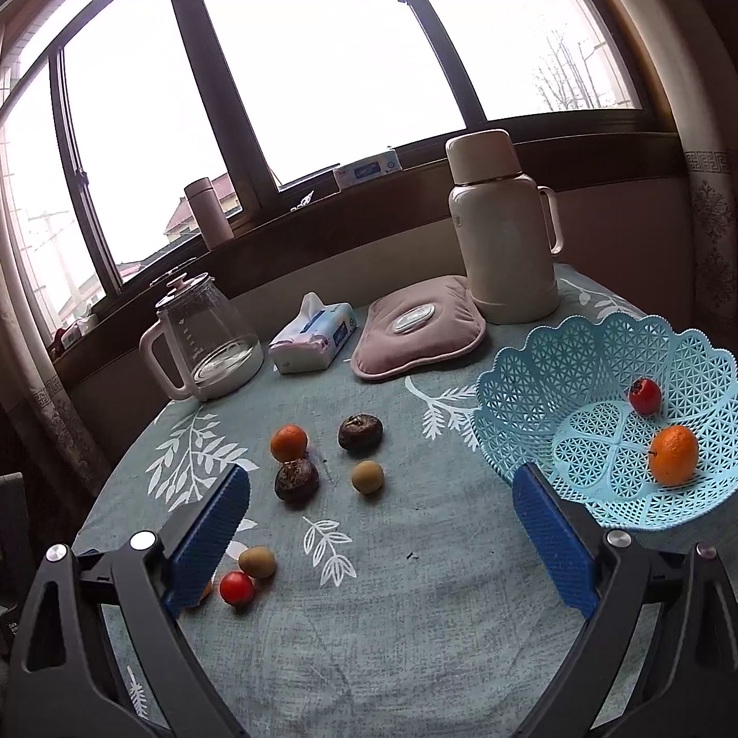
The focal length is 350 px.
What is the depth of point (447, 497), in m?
0.24
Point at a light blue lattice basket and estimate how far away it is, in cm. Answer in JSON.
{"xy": [553, 403], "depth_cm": 26.9}
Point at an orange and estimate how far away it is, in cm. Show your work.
Location: (288, 441)
Endpoints: (270, 449), (307, 436)
Size in the image = √((307 − 270)² + (449 − 436)²) = 39 px
Actual size ≈ 3.9 cm
Depth = focal length × actual size / size in the image = 350 × 3.9 / 39 = 35.0 cm
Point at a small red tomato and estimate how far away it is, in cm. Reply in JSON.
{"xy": [644, 395], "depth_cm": 21.4}
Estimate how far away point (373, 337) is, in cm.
45.4
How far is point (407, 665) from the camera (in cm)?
14.2
